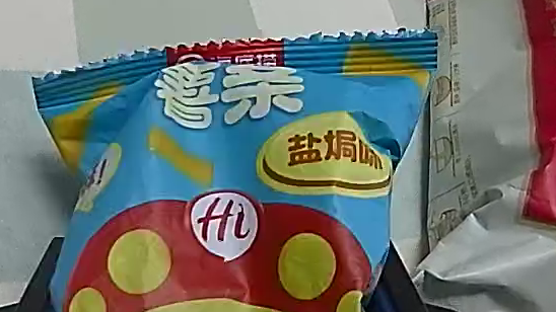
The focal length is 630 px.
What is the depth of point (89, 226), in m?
0.100
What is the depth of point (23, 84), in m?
0.149
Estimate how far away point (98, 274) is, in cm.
9.3
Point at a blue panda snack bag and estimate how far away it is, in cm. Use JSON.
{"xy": [230, 247], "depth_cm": 9.4}
